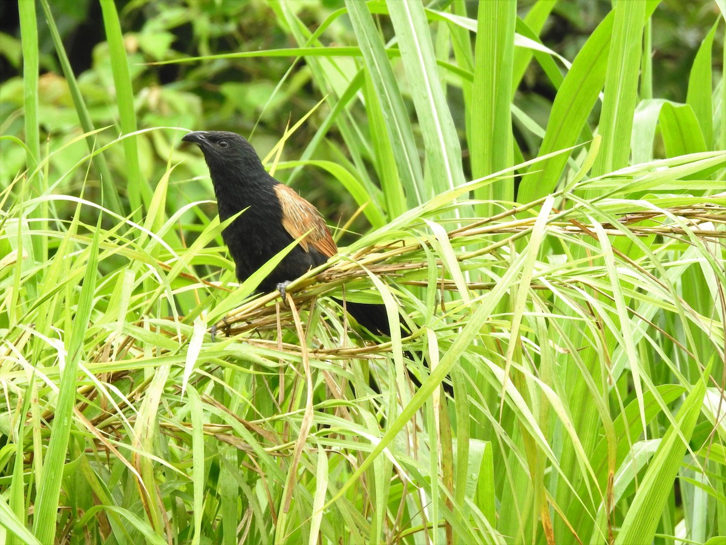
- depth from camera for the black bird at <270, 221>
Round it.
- Approx. 98 centimetres
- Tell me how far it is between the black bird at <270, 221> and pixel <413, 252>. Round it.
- Approx. 31 centimetres
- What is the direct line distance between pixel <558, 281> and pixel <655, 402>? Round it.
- Approx. 16 centimetres
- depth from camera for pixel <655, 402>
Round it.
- Approx. 79 centimetres
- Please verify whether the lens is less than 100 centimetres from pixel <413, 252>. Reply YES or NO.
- YES
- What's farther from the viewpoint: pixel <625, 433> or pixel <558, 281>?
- Pixel <625, 433>
